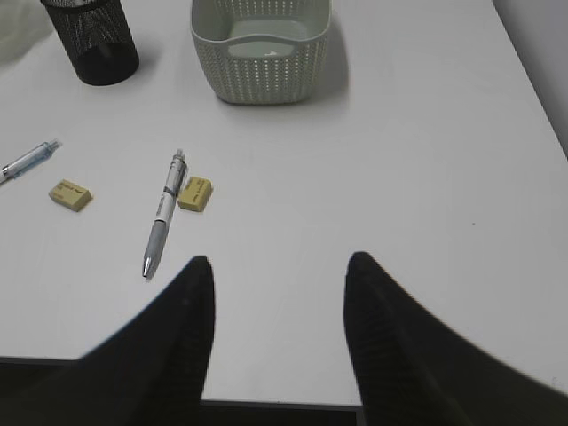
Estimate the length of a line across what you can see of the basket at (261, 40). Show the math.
True span ≈ 13.2 cm
Opposite edges: (196, 52), (325, 52)
Apparent span = 325 - 196 = 129 px
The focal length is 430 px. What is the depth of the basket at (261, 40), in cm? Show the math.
Depth = focal length · true span / apparent span = 430 · 13.2 / 129 = 44.0 cm
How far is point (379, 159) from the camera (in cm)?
44.4
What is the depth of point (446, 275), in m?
0.364
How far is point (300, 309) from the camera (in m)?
0.347
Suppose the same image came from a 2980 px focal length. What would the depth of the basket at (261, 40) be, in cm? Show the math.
Depth = focal length · true span / apparent span = 2980 · 13.2 / 129 = 304.9 cm
